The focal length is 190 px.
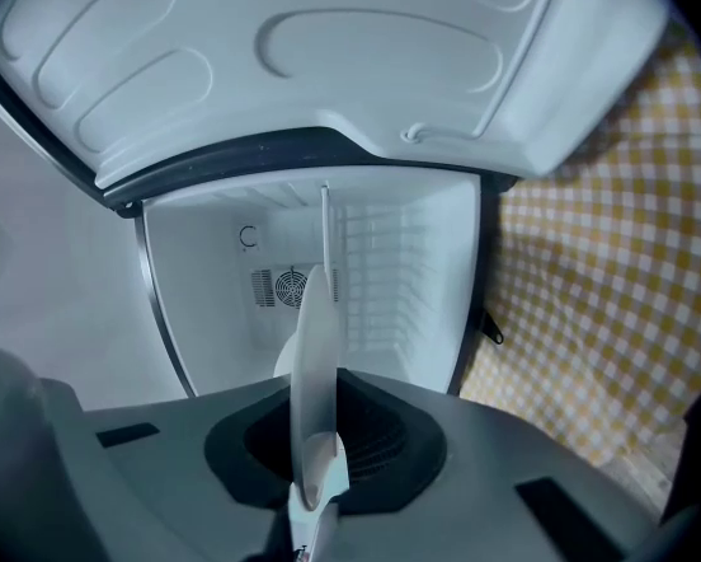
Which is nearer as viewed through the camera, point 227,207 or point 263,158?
point 263,158

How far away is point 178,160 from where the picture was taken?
0.323ft

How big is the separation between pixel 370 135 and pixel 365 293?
359mm

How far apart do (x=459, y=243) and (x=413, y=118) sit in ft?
0.60

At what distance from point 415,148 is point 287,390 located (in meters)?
0.13

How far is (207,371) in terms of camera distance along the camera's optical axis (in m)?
0.27

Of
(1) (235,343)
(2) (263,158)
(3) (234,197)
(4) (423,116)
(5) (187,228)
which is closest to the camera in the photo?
(4) (423,116)

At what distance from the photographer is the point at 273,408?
0.06 metres

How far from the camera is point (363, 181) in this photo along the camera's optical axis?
0.19 meters

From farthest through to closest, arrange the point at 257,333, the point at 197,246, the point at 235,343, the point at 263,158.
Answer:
the point at 257,333, the point at 235,343, the point at 197,246, the point at 263,158

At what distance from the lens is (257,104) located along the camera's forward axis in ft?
0.28

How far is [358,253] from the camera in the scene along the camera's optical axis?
0.40 metres

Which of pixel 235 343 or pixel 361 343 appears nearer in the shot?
pixel 235 343

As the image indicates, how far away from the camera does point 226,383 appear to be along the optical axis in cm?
31.4

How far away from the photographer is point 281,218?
0.37 meters

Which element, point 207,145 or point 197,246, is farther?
point 197,246

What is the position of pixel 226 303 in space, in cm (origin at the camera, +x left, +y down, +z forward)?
(25.2, 4.7, 34.5)

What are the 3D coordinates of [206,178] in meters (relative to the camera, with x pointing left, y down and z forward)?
(0.142, -0.104, 0.147)

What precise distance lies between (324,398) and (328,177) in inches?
7.29

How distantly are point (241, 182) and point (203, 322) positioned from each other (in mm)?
251

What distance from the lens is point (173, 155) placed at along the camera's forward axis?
0.305ft

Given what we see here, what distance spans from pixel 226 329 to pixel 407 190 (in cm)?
41.0

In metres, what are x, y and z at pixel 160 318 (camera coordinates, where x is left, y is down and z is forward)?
(0.268, 0.056, 0.197)
